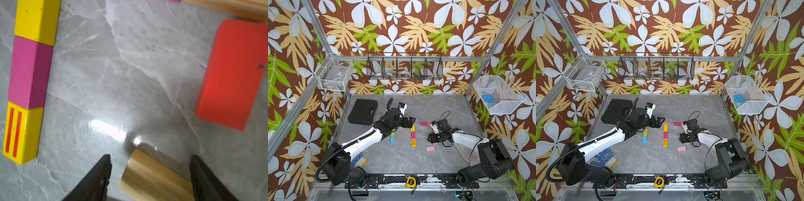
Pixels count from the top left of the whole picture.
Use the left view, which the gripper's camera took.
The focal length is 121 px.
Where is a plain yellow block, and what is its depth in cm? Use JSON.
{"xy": [37, 12], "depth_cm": 10.4}
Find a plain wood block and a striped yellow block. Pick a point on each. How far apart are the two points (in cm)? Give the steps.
Plain wood block: pixel (153, 178), depth ~ 9.2 cm
Striped yellow block: pixel (22, 133), depth ~ 11.9 cm
Offset in the image plane ~ 13.0 cm
Depth offset = 11.9 - 9.2 = 2.7 cm
Distance = sqrt(offset in the image plane**2 + depth offset**2) = sqrt(13.0**2 + 2.7**2) = 13.3 cm
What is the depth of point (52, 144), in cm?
13.1
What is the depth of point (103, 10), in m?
0.106
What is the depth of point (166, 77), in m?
0.099
